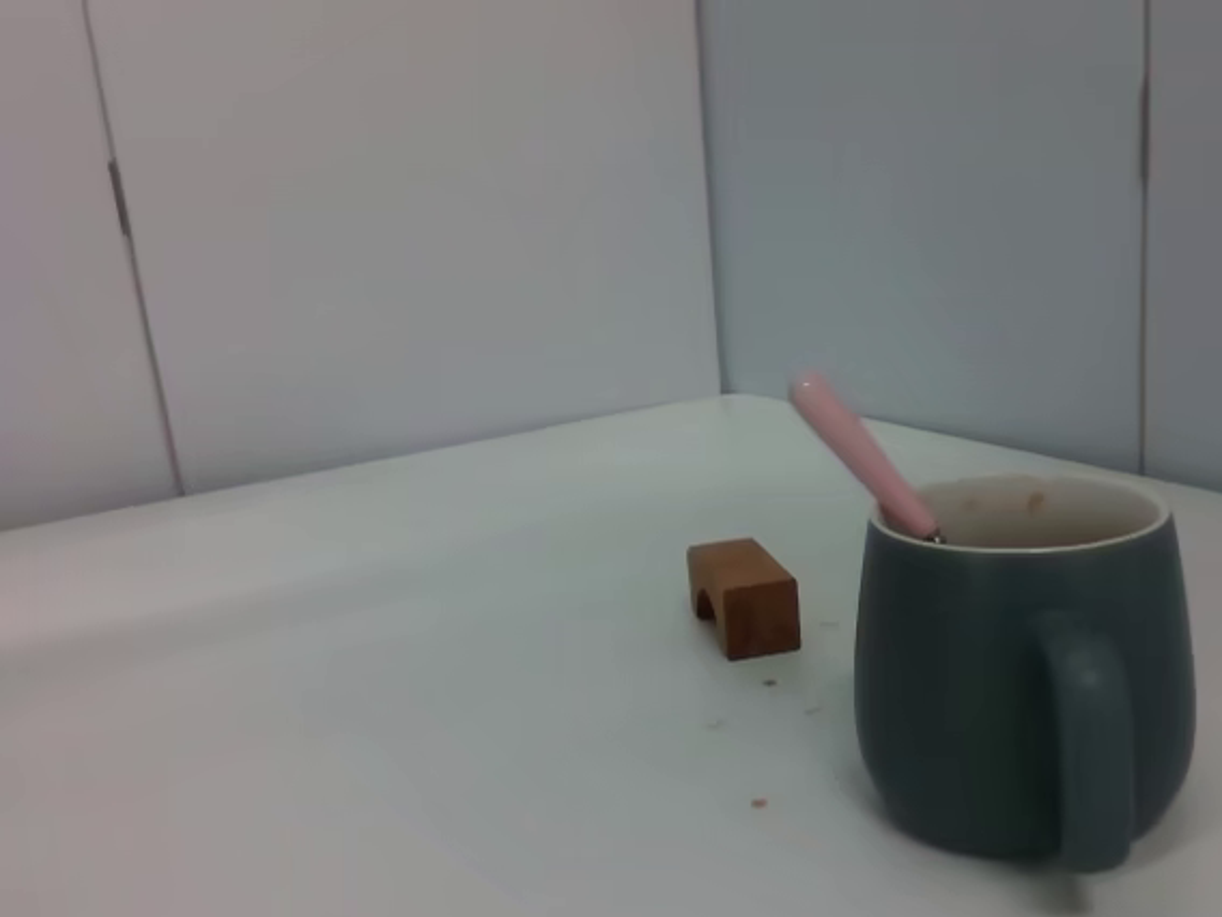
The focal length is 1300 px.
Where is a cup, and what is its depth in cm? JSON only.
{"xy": [1018, 661], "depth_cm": 31.4}
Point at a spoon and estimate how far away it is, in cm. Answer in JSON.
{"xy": [857, 453], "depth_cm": 36.2}
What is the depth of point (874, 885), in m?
0.341
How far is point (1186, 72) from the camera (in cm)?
62.5
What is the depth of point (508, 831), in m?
0.384
